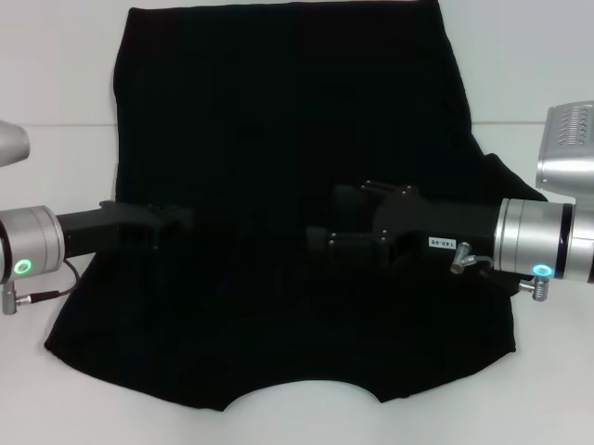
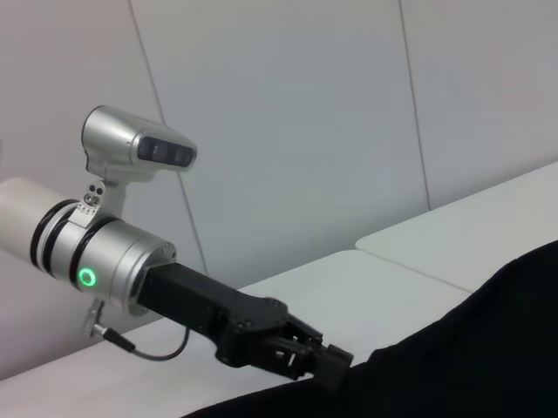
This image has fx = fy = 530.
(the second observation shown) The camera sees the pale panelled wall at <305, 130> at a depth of 79.6 cm.
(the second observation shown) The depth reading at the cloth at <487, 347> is 46.1 cm.
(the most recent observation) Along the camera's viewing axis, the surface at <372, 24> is 79.3 cm out.
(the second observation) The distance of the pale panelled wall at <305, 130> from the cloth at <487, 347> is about 43.7 cm.
